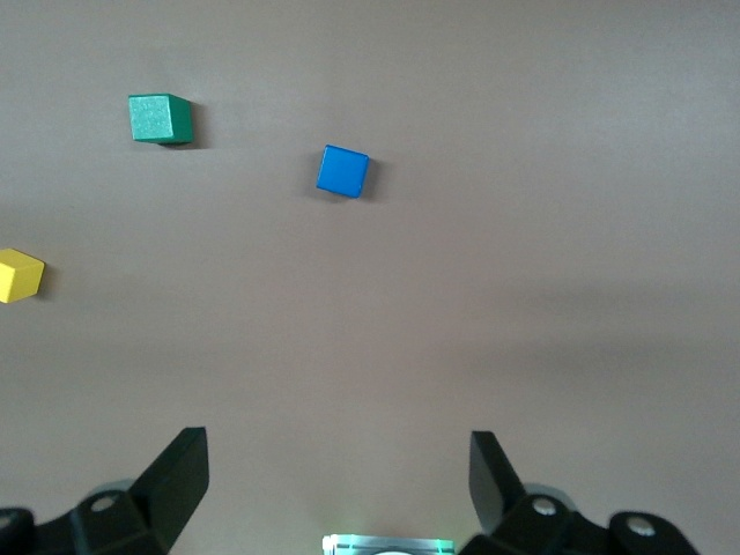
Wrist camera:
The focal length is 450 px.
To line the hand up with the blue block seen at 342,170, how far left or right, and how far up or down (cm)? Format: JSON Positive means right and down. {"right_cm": -1.9, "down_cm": -13.9}
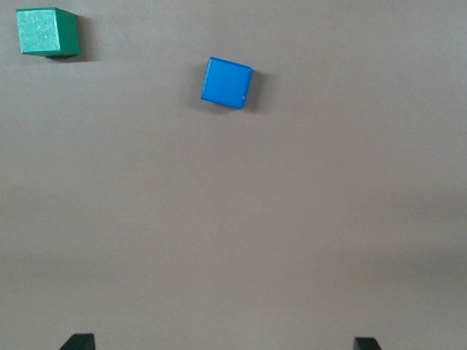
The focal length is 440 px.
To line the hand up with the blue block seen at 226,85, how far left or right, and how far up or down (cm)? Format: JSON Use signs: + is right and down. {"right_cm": -2.1, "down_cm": -13.6}
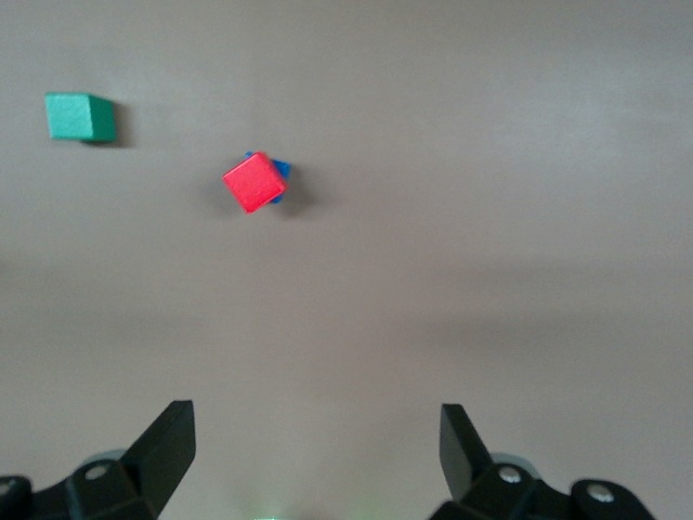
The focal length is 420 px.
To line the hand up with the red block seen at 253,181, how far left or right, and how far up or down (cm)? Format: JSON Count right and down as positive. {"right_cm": -8.9, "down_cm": -11.2}
